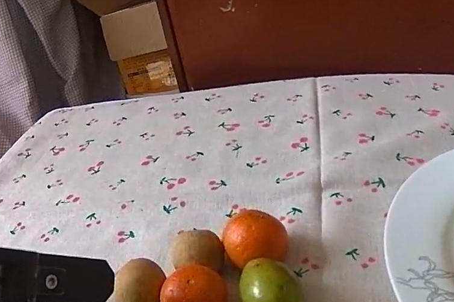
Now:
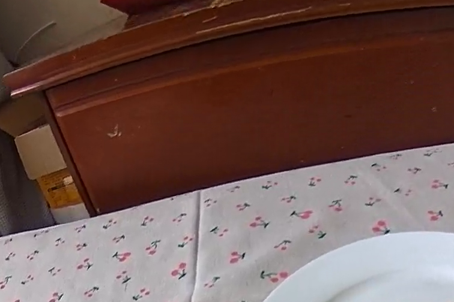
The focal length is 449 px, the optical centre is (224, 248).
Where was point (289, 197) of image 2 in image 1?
[413, 95]
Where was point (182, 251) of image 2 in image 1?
[302, 128]
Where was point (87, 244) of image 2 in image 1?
[186, 114]
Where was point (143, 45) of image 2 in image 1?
out of view
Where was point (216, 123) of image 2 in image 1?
[340, 13]
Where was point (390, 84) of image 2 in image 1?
out of view
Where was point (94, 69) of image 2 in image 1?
out of view
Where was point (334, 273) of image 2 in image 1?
out of view
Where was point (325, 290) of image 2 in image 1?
out of view
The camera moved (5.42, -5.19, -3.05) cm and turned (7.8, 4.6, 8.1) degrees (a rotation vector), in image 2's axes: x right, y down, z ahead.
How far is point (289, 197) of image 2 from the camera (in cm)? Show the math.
Match in image 1: (413, 95)
Lens distortion: too large to triangulate
Depth: about 38.0 cm
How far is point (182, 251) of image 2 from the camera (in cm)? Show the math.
Match in image 1: (302, 128)
Lens distortion: too large to triangulate
Depth: about 35.7 cm
